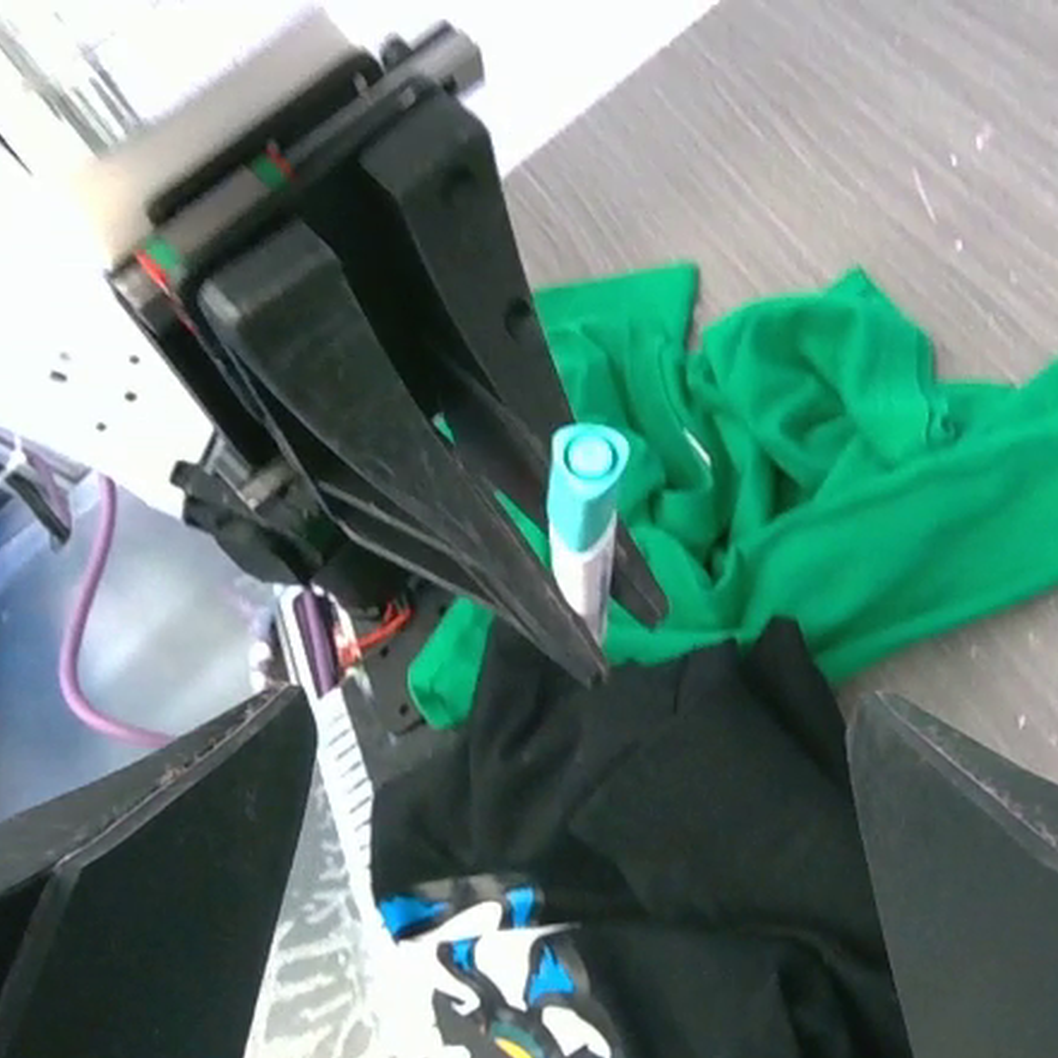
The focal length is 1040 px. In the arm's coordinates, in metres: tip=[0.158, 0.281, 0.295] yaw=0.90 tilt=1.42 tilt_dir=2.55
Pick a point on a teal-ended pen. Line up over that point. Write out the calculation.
Teal-ended pen: at (588, 449)
Spot straight below the gripper: (956, 992)
Offset right in the picture ≈ 0.004 m
Offset up in the picture ≈ 0.044 m
Picture right, in the arm's axes = (cos(yaw), sin(yaw)) = (cos(0.90), sin(0.90)) = (0.622, 0.783)
Picture up, in the arm's axes = (-sin(yaw), cos(yaw)) = (-0.783, 0.622)
Move = offset right × picture right + offset up × picture up = 0.004 × (0.622, 0.783) + 0.044 × (-0.783, 0.622) = (-0.032, 0.030) m
New position = tip + move = (0.158, 0.281) + (-0.032, 0.030) = (0.126, 0.311) m
Distance to move = √((-0.032)² + 0.030²) = 0.044 m
Lined up already (within 0.02 m)? 0.044 ≥ 0.02, so no
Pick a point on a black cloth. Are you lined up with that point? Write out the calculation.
Black cloth: at (639, 797)
Spot straight below the gripper: (956, 992)
Offset right in the picture ≈ -0.089 m
Offset up in the picture ≈ 0.066 m
Picture right, in the arm's axes = (cos(yaw), sin(yaw)) = (cos(0.90), sin(0.90)) = (0.622, 0.783)
Picture up, in the arm's axes = (-sin(yaw), cos(yaw)) = (-0.783, 0.622)
Move = offset right × picture right + offset up × picture up = -0.089 × (0.622, 0.783) + 0.066 × (-0.783, 0.622) = (-0.107, -0.029) m
New position = tip + move = (0.158, 0.281) + (-0.107, -0.029) = (0.051, 0.252) m
Distance to move = √((-0.107)² + (-0.029)²) = 0.111 m
Lined up (within 0.02 m)? 0.111 ≥ 0.02, so no
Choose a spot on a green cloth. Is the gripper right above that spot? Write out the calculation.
Green cloth: at (908, 497)
Spot straight below the gripper: (956, 992)
Offset right in the picture ≈ 0.021 m (measured parallel to the ground, though from here the point appears left of the landing spot)
Offset up in the picture ≈ 0.176 m
Picture right, in the arm's axes = (cos(yaw), sin(yaw)) = (cos(0.90), sin(0.90)) = (0.622, 0.783)
Picture up, in the arm's axes = (-sin(yaw), cos(yaw)) = (-0.783, 0.622)
Move = offset right × picture right + offset up × picture up = 0.021 × (0.622, 0.783) + 0.176 × (-0.783, 0.622) = (-0.125, 0.126) m
New position = tip + move = (0.158, 0.281) + (-0.125, 0.126) = (0.033, 0.407) m
Distance to move = √((-0.125)² + 0.126²) = 0.177 m
Lined up (within 0.02 m)? 0.177 ≥ 0.02, so no
